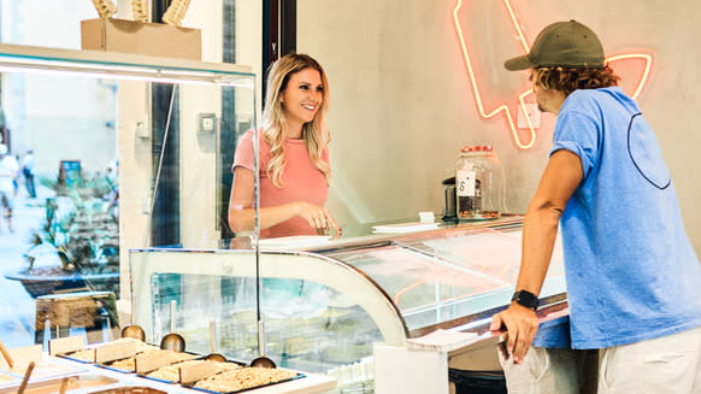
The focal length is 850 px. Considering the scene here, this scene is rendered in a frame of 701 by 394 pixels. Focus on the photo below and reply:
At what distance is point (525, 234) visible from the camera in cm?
219

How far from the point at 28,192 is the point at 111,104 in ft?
1.16

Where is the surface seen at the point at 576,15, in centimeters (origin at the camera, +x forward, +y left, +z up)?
(405, -107, 86)

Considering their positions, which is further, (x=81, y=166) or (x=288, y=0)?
(x=288, y=0)

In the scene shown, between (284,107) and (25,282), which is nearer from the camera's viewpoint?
(25,282)

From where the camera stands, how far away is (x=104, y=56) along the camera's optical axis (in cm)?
191

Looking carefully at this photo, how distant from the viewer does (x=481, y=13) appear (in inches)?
174

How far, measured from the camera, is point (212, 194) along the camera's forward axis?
2340 mm

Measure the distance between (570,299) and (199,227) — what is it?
3.37ft

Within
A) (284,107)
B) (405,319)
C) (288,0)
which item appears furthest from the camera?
(288,0)

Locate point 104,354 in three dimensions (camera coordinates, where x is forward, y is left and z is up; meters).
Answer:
(2.19, 0.64, -0.41)

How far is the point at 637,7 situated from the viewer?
3847mm

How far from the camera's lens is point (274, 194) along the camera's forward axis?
11.0ft

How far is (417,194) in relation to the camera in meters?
4.73

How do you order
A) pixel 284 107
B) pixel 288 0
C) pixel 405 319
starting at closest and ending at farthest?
pixel 405 319, pixel 284 107, pixel 288 0

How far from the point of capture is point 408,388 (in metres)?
2.14

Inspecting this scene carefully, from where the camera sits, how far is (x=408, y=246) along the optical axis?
276 centimetres

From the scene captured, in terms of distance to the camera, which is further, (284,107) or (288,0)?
(288,0)

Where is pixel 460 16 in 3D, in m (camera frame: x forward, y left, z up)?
(4.51, -0.58, 0.96)

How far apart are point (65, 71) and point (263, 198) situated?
1451mm

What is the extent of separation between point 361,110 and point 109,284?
2.78 metres

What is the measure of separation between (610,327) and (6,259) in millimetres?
1657

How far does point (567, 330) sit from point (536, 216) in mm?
515
